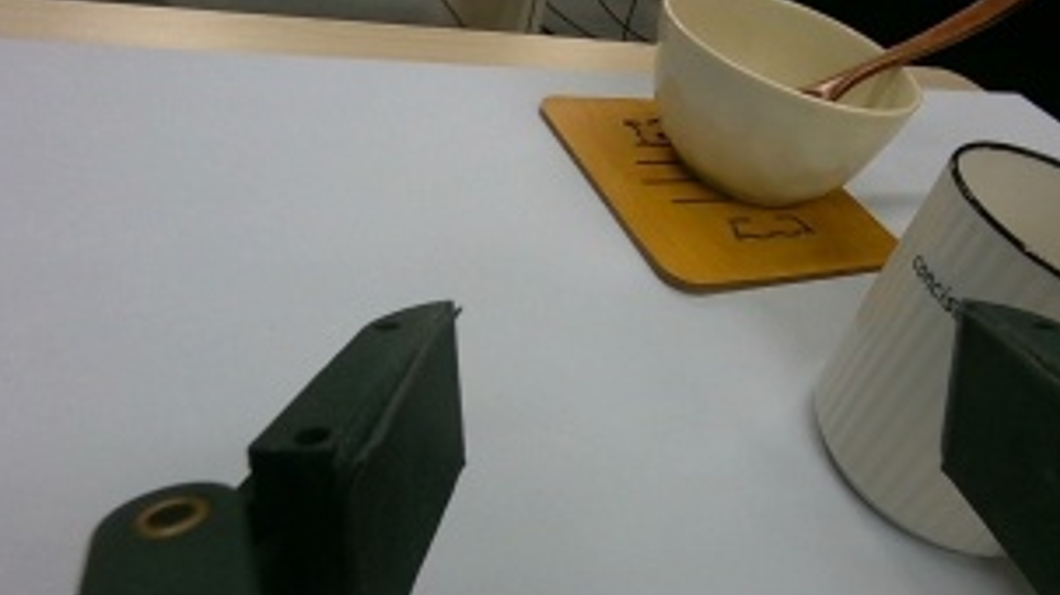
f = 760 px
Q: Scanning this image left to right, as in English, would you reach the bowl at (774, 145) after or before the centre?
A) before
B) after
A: B)
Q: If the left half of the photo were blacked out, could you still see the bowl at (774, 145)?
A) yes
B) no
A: A)
